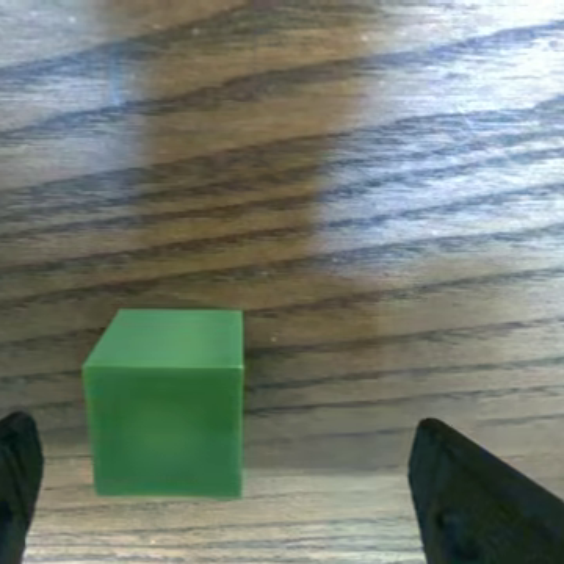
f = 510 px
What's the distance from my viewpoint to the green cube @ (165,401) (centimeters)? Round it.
approximately 8 centimeters

